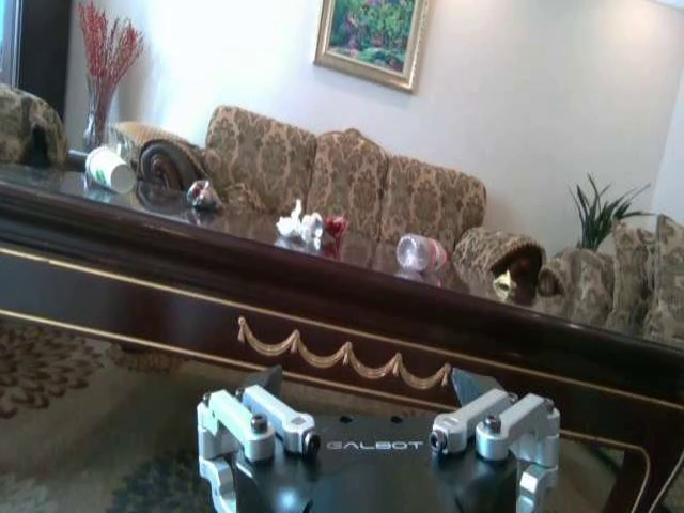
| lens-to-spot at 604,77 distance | 9.4ft |
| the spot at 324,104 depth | 8.9ft |
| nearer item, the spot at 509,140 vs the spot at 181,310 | the spot at 181,310 |
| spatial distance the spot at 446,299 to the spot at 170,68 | 8.9ft |
